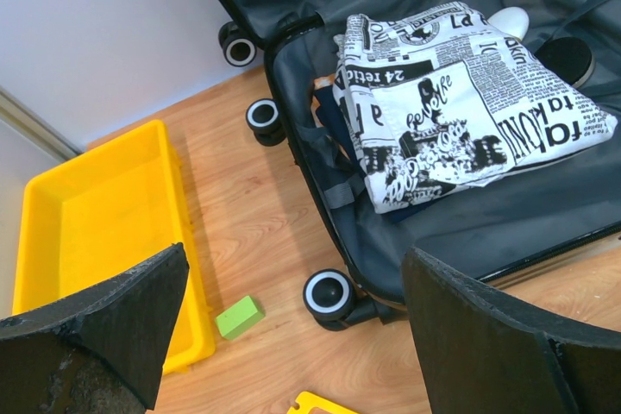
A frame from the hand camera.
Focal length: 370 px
(1) Tearing strips off a print of this image starting at its bottom, which of the black wheel seen at column 329, row 292 or the grey strap seen at column 340, row 196 is torn away first?
A: the black wheel B: the grey strap
Solution: A: the black wheel
(2) From the camera's perspective, if the gripper moves sideways to knock the grey strap seen at column 340, row 196 aside, is the gripper side farthest from the grey strap seen at column 340, row 196 its left or right?
A: right B: left
Solution: B: left
(3) Would shifting the small green block seen at column 243, row 315 a little to the left in the picture bring it closer to the grey strap seen at column 340, row 196 there?
A: no B: yes
Solution: A: no
